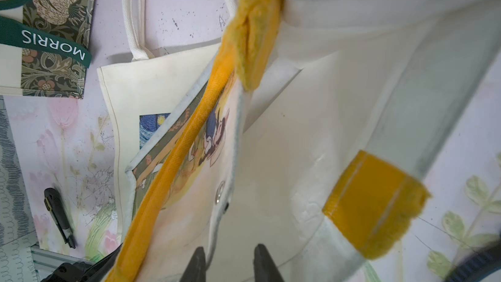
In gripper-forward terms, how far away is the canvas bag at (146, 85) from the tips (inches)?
11.5 inches
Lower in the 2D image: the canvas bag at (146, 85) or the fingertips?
the fingertips
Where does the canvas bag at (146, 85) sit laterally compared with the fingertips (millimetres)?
143 millimetres to the left
